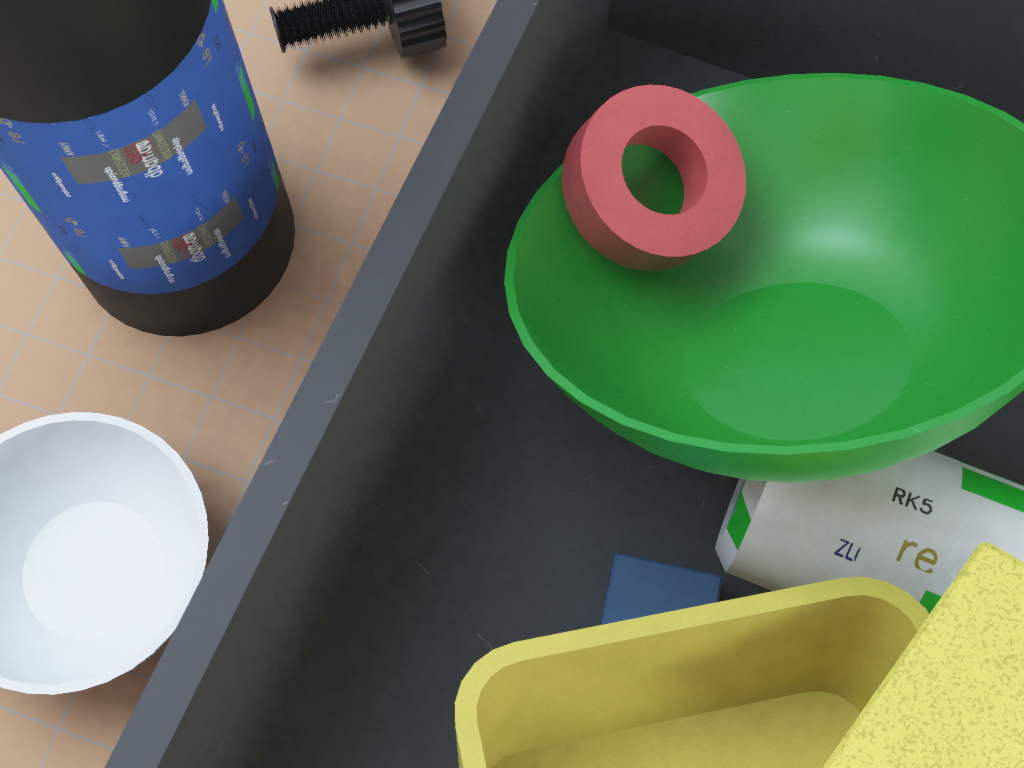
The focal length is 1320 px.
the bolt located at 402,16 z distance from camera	53 centimeters
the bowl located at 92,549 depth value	48 centimeters
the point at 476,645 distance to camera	47 centimeters
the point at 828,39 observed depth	51 centimeters
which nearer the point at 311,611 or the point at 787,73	the point at 311,611
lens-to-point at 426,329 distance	45 centimeters
